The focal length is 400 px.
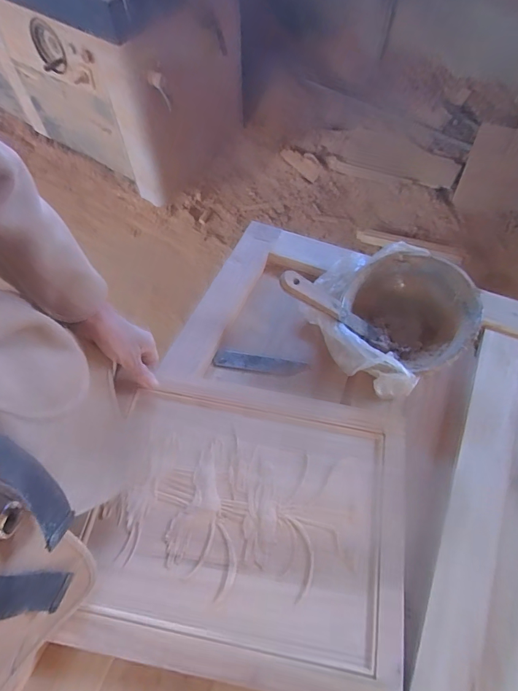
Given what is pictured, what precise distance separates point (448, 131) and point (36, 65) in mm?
1637

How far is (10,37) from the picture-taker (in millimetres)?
1419

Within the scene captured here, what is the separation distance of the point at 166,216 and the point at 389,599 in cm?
160.0

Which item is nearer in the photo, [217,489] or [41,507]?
[41,507]

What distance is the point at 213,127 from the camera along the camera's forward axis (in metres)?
1.731

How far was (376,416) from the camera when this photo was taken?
20.30 inches

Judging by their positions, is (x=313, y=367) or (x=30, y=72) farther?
(x=30, y=72)

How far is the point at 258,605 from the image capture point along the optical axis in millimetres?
413

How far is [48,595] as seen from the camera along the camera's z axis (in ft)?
1.100

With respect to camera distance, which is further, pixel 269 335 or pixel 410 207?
pixel 410 207

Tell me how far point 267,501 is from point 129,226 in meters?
1.545

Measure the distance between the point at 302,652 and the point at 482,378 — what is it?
39.4 cm

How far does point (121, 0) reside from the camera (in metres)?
1.036

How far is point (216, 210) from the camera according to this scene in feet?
5.594

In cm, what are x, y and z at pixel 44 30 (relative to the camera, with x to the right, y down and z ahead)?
(-70.5, -103.4, 131.7)

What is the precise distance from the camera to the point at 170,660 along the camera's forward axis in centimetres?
38.6

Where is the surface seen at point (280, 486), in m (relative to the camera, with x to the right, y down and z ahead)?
(0.026, 0.166, 0.472)

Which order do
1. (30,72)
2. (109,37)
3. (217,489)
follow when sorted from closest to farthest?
(217,489)
(109,37)
(30,72)

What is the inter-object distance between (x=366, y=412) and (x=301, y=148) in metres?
1.581

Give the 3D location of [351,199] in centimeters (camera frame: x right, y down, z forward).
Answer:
(41.1, -64.9, 178.3)

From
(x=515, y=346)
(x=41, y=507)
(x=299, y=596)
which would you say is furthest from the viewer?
(x=515, y=346)

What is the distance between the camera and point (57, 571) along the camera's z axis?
33.8cm

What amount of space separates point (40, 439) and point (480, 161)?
188.1 centimetres
